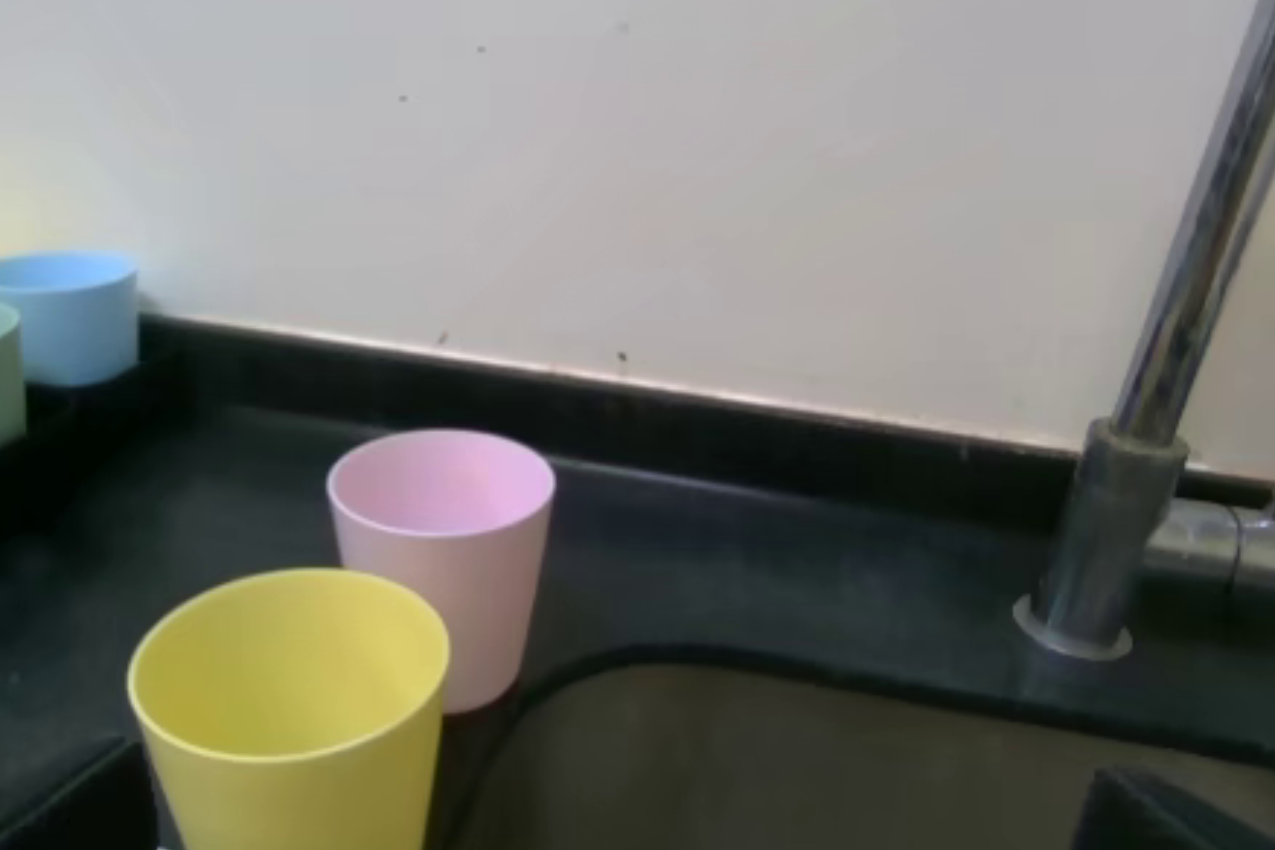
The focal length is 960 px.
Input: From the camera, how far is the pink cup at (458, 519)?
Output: about 35.7 centimeters
